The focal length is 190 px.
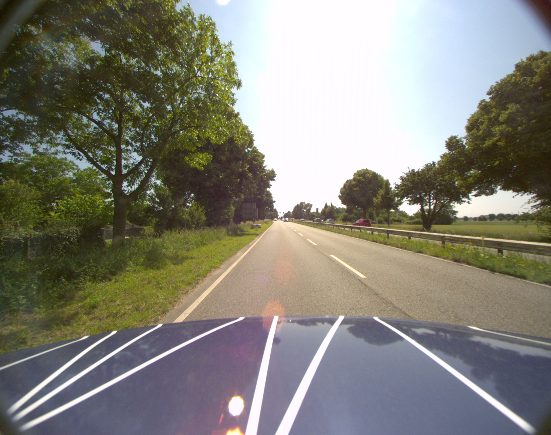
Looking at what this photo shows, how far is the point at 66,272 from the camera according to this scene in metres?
4.05

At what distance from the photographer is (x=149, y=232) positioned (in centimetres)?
2829

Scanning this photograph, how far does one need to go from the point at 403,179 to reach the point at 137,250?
31.3 m

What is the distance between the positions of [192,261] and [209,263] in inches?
27.1

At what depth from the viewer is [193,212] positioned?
29798 millimetres

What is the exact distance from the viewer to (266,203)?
60.8 m

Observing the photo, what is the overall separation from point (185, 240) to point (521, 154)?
21.0m

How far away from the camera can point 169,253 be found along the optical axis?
7.57m

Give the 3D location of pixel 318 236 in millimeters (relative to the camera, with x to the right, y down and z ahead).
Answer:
(3609, 1451, 16747)

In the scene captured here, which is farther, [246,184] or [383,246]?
[246,184]

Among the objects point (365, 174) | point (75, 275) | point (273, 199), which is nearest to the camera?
point (75, 275)

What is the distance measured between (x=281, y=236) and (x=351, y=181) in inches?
1586

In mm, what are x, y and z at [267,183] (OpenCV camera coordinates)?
(-1015, -3980, 21297)

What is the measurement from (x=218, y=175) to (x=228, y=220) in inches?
1217

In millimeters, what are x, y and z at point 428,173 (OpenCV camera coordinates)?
(18762, -5722, 23847)

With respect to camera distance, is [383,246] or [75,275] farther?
[383,246]

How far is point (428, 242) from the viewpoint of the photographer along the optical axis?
836 cm

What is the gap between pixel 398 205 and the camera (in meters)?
37.5

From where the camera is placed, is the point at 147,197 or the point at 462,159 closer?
the point at 147,197

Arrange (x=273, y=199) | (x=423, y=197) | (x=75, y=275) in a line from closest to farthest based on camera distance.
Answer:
1. (x=75, y=275)
2. (x=423, y=197)
3. (x=273, y=199)

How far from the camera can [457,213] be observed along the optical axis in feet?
256

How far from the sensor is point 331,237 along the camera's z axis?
15.9 m

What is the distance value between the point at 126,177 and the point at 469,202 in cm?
3311
